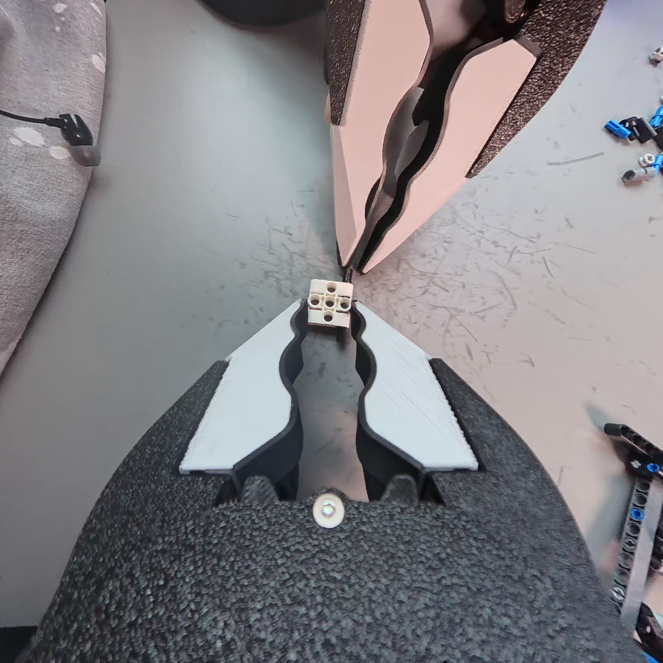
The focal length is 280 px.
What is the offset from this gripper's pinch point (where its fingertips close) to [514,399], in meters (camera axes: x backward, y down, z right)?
(-0.007, 0.054, 0.105)

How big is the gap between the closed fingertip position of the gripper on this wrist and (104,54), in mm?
190

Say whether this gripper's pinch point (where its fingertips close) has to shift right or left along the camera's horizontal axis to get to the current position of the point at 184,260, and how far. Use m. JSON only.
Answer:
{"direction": "left", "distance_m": 0.081}

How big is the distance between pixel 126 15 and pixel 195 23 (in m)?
0.040

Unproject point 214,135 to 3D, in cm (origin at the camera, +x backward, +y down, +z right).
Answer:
(-16.4, -11.6, -6.9)

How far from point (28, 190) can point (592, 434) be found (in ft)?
1.041

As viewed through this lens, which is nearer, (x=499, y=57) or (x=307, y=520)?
(x=307, y=520)

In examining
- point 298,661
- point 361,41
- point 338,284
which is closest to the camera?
point 298,661

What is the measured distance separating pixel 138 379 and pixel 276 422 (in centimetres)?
10.8

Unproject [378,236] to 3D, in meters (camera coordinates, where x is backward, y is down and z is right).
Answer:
(-0.138, -0.047, 0.024)

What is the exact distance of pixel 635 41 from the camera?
0.208m

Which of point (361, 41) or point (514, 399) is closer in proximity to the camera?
point (361, 41)

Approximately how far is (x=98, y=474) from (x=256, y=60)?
0.820ft

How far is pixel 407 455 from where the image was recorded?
65 millimetres

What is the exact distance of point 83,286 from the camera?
0.475ft

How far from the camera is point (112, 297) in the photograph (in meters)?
0.146

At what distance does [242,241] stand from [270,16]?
0.484ft

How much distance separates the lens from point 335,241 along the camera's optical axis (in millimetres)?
163

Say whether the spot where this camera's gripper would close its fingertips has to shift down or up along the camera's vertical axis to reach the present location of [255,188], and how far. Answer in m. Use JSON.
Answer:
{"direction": "up", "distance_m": 0.069}

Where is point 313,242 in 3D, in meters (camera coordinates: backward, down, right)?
(-0.161, -0.052, -0.011)

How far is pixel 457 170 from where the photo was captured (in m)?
0.121

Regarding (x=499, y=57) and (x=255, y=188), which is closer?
(x=499, y=57)

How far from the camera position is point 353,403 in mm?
151

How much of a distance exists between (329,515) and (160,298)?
0.462 ft

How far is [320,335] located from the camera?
0.506 feet

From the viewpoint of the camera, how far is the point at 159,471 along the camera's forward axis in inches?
2.44

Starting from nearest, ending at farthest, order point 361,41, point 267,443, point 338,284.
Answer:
1. point 267,443
2. point 361,41
3. point 338,284
